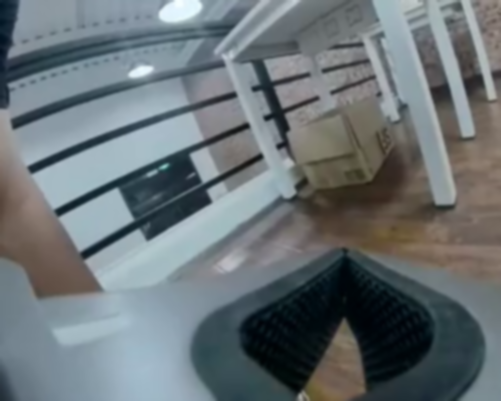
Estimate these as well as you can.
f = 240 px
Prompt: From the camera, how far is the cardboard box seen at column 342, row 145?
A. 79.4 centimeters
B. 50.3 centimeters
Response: A

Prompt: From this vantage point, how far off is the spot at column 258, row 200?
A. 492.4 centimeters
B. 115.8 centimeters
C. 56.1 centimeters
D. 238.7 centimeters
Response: B

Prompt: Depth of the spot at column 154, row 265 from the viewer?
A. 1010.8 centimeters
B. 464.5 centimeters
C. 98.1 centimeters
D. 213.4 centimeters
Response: C

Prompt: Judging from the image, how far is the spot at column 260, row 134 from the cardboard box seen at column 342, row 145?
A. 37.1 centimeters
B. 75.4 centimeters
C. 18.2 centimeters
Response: A

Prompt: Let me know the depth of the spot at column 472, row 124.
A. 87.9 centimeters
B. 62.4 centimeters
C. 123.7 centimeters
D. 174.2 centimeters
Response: B

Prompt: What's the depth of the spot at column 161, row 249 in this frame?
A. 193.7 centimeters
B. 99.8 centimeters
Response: B

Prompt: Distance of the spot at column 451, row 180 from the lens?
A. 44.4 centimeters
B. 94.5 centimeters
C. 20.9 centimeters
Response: A

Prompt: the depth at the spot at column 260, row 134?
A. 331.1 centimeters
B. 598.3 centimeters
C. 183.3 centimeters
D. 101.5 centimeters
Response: D

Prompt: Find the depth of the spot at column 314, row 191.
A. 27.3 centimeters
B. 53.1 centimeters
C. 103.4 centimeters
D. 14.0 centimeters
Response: C

